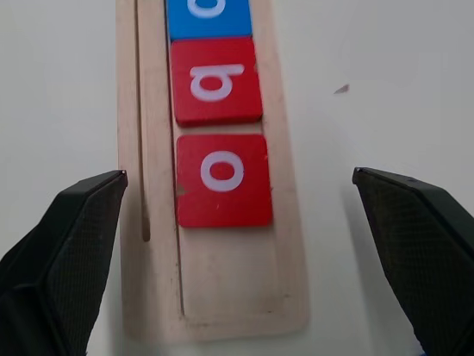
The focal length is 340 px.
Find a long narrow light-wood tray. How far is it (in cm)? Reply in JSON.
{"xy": [156, 227], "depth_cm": 12.1}
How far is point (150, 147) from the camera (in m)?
0.127
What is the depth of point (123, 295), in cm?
11.8
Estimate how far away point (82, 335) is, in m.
0.069
